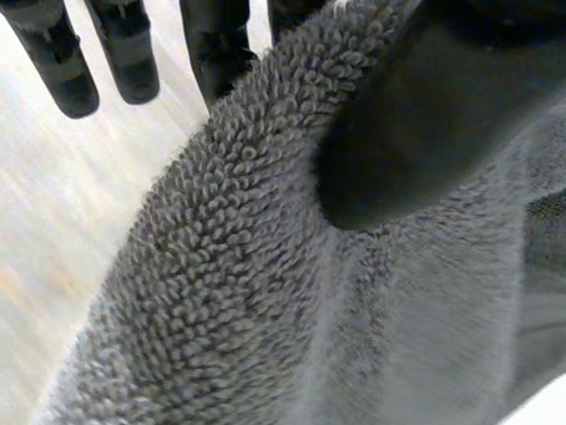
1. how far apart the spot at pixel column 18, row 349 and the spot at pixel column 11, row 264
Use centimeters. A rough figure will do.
10
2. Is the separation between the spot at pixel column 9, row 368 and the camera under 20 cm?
no
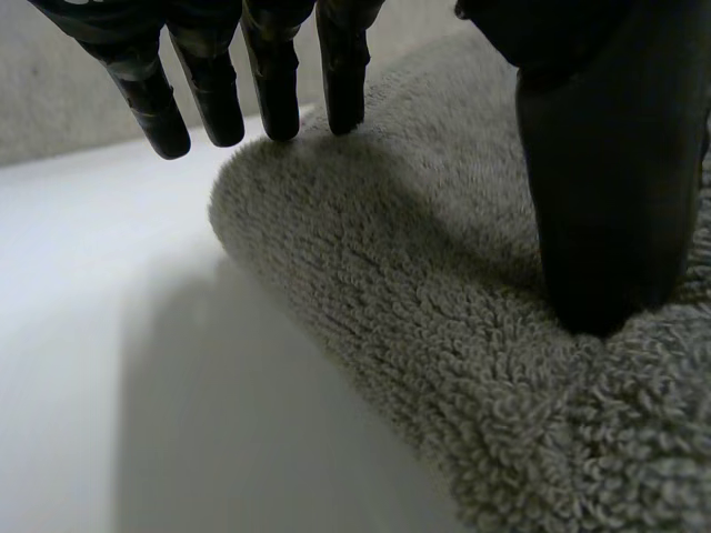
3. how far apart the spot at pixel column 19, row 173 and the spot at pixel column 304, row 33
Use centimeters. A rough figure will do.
41
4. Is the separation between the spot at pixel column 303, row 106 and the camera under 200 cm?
yes
